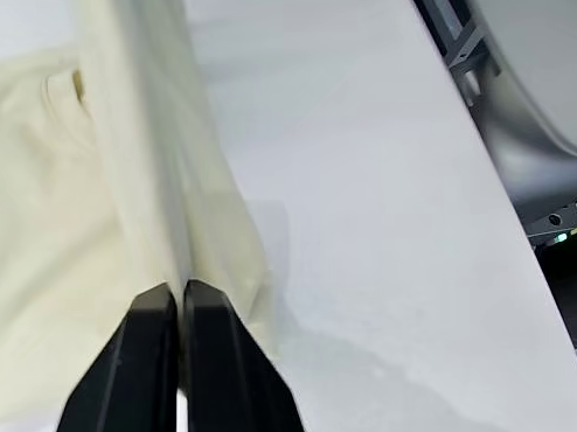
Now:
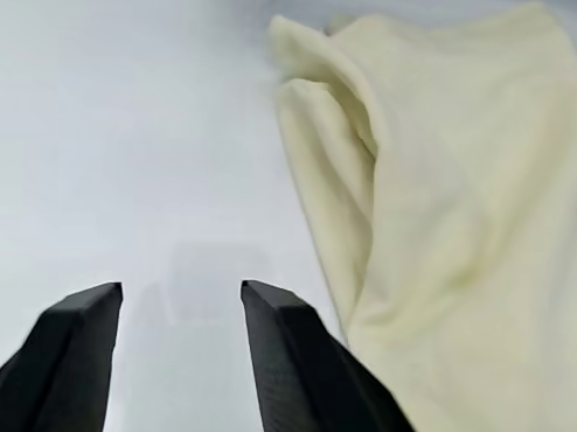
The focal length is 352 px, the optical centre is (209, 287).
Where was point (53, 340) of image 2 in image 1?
on the gripper
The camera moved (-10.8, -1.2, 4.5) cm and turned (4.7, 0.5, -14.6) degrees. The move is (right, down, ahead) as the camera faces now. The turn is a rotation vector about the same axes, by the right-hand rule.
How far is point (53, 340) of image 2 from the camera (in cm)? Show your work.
Same point in image 1: it moves with the camera, so can't triangulate
Depth by eye ≈ 6.6 cm
